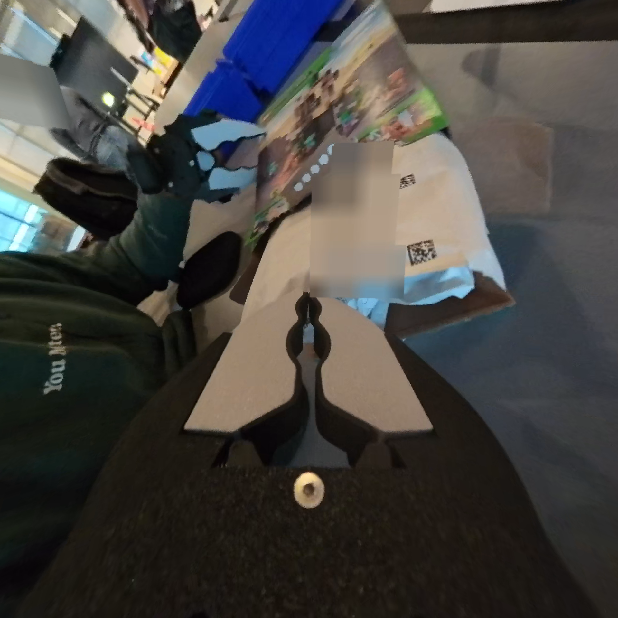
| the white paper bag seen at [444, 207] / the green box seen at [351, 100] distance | 0.181 metres |
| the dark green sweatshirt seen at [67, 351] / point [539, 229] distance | 0.542 metres |
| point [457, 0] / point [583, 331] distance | 0.448 metres |
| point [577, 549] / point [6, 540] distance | 0.491 metres |
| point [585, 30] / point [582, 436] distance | 0.334 metres |
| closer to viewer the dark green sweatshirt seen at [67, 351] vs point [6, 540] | point [6, 540] |
